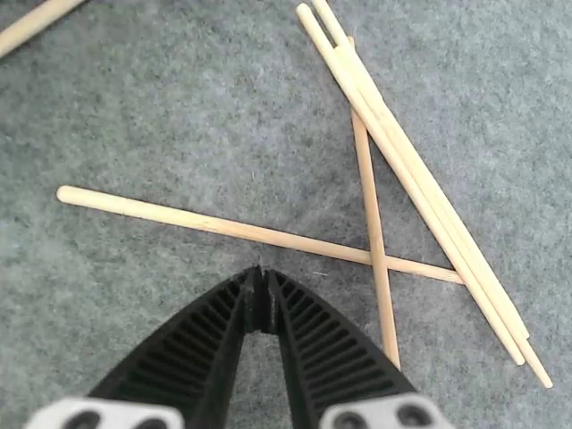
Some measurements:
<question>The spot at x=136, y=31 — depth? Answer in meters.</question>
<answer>About 0.152 m.</answer>
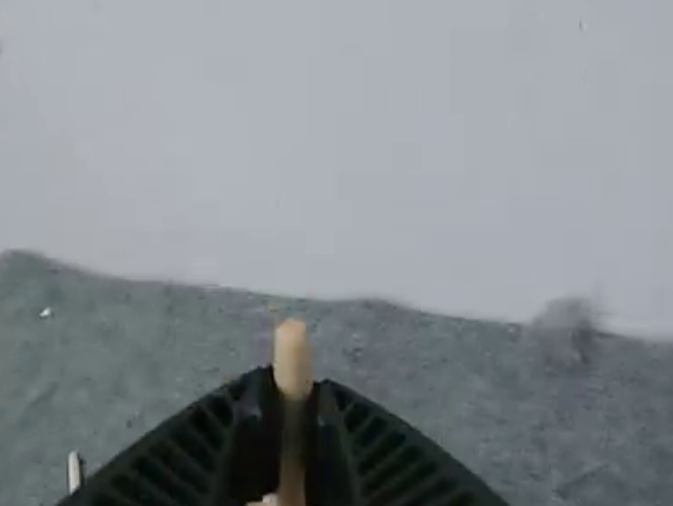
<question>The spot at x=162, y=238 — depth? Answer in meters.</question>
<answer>About 0.553 m.</answer>
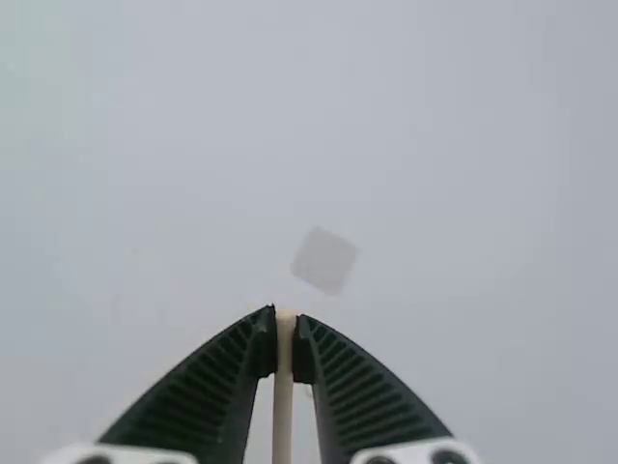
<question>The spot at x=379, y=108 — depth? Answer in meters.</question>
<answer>About 0.480 m.</answer>
